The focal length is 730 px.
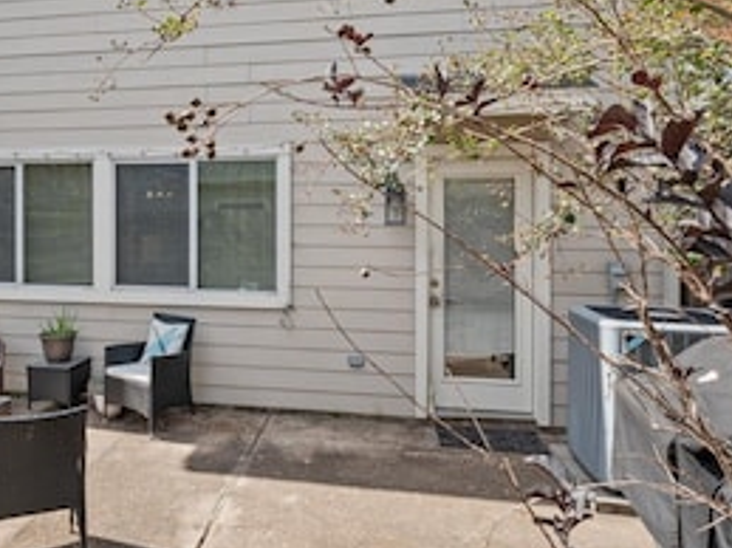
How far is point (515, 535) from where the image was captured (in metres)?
4.58

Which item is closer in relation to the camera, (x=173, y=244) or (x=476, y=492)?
(x=476, y=492)

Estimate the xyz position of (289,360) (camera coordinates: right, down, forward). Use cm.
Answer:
(-75, 76, 666)

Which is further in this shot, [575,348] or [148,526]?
[575,348]

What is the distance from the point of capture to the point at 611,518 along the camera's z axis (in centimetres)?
501

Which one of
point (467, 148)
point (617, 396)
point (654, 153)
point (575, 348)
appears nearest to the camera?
point (654, 153)

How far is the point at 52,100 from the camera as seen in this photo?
6519 millimetres

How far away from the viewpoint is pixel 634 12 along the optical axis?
271cm

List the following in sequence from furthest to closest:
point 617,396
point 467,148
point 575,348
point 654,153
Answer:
point 575,348 > point 617,396 > point 467,148 > point 654,153

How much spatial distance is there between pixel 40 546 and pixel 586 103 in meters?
3.63

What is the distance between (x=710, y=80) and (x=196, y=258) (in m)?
4.69

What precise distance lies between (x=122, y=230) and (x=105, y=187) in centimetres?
44

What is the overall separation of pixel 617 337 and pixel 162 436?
353 cm

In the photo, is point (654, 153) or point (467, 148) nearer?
point (654, 153)

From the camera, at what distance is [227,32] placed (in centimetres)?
631

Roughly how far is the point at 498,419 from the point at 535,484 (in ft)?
4.76

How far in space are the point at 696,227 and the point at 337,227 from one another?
537 cm

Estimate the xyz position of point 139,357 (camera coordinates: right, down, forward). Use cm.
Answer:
(-211, 75, 647)

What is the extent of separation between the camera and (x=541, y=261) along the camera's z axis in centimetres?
637

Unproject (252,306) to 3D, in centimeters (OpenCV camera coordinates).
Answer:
(-108, 28, 658)

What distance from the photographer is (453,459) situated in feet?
19.0

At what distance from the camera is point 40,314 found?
6759 millimetres

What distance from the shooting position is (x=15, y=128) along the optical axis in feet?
21.6
